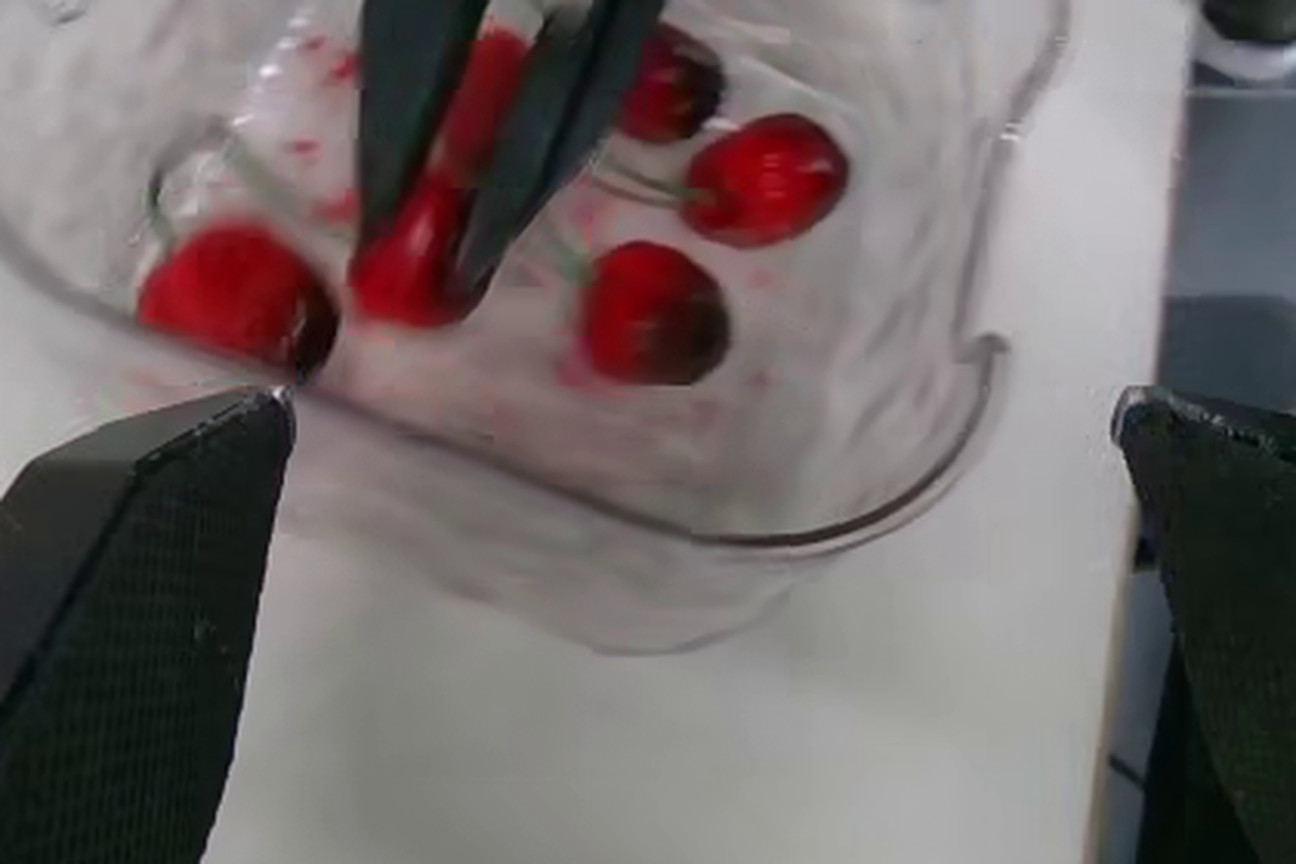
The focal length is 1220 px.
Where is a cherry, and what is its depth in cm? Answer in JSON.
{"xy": [760, 183], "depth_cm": 24.8}
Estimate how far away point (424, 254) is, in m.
0.218
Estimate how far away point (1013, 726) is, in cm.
22.0
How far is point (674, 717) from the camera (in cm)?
20.8
